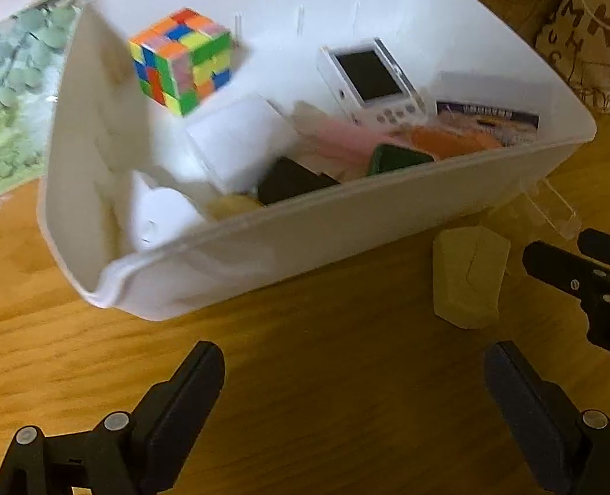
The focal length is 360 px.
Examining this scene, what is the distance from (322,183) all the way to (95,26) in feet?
0.72

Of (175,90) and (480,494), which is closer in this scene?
(480,494)

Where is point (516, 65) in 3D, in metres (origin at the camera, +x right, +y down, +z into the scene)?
(0.160, -0.145, 0.219)

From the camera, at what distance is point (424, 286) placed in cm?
20.8

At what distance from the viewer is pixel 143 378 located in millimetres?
173

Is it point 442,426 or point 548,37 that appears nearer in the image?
point 442,426

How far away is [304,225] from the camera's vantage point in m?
0.14

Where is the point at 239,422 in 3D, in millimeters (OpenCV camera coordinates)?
(-36, 89, 168)

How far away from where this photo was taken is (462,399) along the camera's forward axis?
0.588ft

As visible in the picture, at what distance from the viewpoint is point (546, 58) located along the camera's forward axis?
36.9 cm

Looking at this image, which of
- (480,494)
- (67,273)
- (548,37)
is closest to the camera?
(67,273)

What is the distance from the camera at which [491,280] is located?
0.19 metres

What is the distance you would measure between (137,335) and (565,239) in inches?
11.86

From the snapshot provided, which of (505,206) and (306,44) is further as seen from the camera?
(306,44)

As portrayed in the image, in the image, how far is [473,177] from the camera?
15.2cm

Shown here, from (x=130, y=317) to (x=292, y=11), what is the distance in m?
0.28

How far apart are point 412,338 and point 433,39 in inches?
11.11

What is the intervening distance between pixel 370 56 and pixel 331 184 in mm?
126

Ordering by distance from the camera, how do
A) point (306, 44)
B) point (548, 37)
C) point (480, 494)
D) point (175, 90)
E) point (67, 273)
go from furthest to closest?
1. point (548, 37)
2. point (306, 44)
3. point (175, 90)
4. point (480, 494)
5. point (67, 273)

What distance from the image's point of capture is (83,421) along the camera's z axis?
6.13 inches

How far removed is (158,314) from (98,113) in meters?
0.14

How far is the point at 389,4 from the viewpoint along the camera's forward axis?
0.972 feet

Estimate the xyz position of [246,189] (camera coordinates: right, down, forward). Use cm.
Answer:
(-3.4, -3.4, 20.5)
